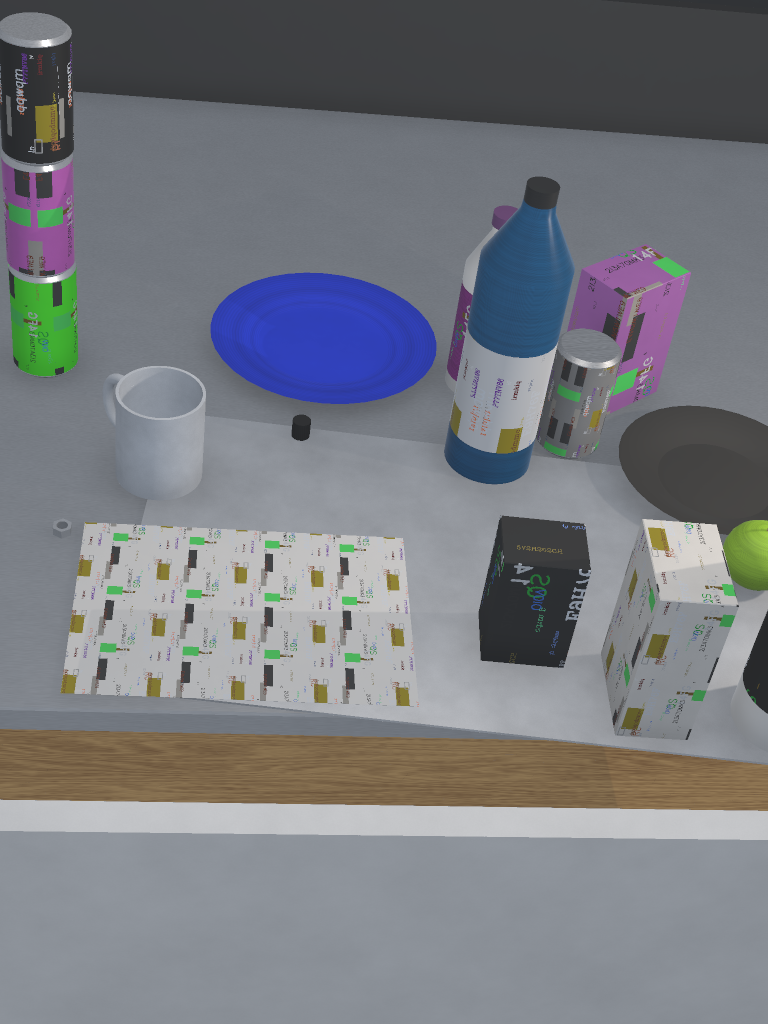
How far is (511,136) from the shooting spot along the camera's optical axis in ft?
6.800

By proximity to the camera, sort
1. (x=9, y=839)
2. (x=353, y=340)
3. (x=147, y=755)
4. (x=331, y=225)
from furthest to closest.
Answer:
(x=147, y=755), (x=331, y=225), (x=353, y=340), (x=9, y=839)

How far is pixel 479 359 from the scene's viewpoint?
141.0 cm

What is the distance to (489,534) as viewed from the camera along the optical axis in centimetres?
143.7

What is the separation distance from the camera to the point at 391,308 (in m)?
1.692

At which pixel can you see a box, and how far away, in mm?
[533, 591], 1253 mm

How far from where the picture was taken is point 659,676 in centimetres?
121.4

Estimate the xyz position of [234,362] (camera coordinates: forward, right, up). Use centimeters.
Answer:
(157.6, -15.7, 15.7)

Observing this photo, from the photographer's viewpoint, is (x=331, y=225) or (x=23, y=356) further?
(x=331, y=225)

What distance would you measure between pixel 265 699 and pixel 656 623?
328mm

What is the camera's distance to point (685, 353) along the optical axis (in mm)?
1717

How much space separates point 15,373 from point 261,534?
34.3 cm

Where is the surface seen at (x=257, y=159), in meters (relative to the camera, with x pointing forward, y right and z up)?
(1.940, -0.164, 0.457)

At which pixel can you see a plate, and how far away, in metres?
[323, 338], 1.647 metres

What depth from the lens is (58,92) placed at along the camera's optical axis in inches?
52.75

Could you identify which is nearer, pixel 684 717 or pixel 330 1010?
pixel 330 1010

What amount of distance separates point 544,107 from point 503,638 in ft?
3.442

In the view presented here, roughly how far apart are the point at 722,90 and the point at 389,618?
1.119 m

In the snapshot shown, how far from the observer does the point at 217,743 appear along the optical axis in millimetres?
2372
